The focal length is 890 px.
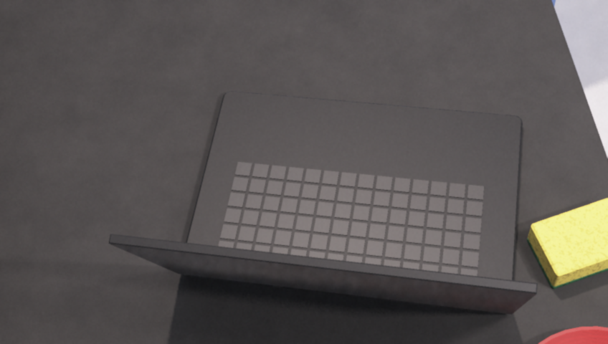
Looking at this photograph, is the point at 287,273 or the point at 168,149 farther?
the point at 168,149

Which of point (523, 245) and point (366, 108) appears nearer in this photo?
point (523, 245)

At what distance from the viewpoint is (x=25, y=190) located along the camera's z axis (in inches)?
38.67

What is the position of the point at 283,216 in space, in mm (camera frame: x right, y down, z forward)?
(-21, 46, 922)

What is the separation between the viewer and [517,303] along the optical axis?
2.435 feet

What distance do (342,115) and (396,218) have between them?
141 mm

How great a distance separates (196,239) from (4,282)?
0.207 metres

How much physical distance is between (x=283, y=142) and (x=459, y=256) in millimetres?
230

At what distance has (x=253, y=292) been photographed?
89.7cm

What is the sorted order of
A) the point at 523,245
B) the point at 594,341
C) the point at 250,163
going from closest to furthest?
the point at 594,341 → the point at 523,245 → the point at 250,163

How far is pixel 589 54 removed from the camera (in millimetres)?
2078

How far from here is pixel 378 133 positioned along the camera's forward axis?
3.160 ft

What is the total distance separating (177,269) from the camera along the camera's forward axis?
85.3cm

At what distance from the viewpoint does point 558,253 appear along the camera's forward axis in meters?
0.849

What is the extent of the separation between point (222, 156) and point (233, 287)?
0.150 m

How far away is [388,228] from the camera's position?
2.969ft

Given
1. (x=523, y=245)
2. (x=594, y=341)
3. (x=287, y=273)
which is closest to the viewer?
(x=287, y=273)

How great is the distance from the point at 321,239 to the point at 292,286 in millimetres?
63

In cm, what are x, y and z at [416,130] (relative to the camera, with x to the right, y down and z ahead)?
(12.2, -4.5, 96.1)

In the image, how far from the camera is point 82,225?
95.4 cm

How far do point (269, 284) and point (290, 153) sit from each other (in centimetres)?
15.3

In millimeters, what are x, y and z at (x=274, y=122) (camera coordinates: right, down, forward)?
(-33, -54, 983)
